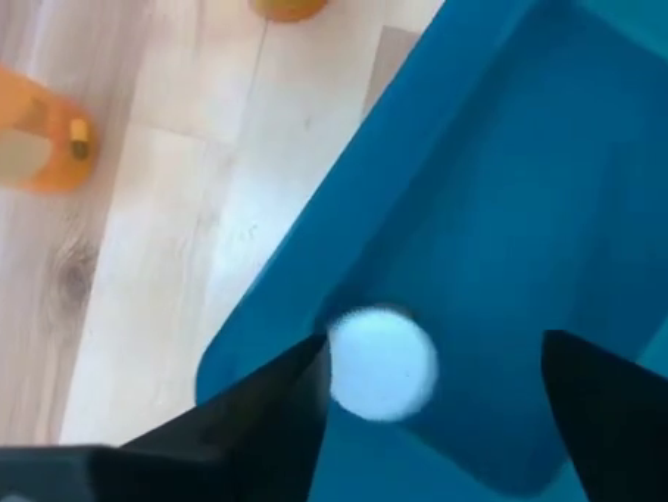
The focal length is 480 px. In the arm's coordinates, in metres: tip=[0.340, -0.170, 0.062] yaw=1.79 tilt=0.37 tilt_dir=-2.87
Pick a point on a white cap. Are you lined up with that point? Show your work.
White cap: pixel (381, 362)
Going straight down, the gripper lands at: (431, 348)
Error right in the picture ≈ -0.012 m
Error up in the picture ≈ -0.003 m
Picture right, in the arm's axes = (cos(yaw), sin(yaw)) = (cos(1.79), sin(1.79)) = (-0.217, 0.976)
Picture up, in the arm's axes = (-sin(yaw), cos(yaw)) = (-0.976, -0.217)
Move = error right * picture right + error up * picture up = -0.012 * (-0.217, 0.976) + (-0.003) * (-0.976, -0.217) = (0.006, -0.011) m
New position = tip + move = (0.340, -0.170) + (0.006, -0.011) = (0.346, -0.181) m
Length of the move = sqrt(0.006^2 + (-0.011)^2) = 0.013 m
Lined up (within 0.02 m)? 0.013 < 0.02, so yes
